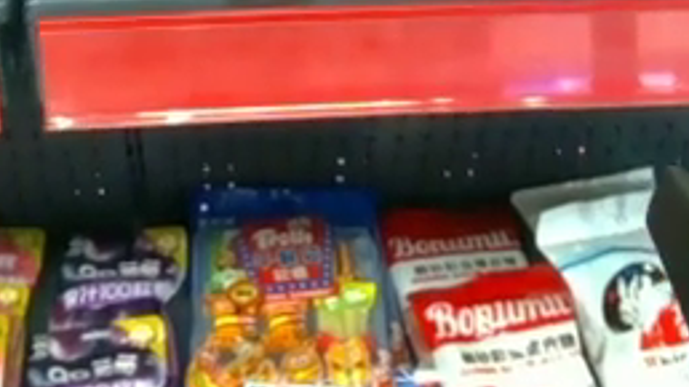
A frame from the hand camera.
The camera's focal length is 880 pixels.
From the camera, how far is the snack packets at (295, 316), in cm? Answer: 68.6 centimeters
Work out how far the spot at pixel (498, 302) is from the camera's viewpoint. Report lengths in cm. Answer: 69.9 centimeters
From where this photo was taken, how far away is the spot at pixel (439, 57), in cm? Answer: 32.8 centimeters
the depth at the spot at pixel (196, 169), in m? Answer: 0.762 meters
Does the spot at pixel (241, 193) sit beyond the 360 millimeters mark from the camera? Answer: yep
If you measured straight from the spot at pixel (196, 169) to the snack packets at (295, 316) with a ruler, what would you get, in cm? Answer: 16.5 centimeters
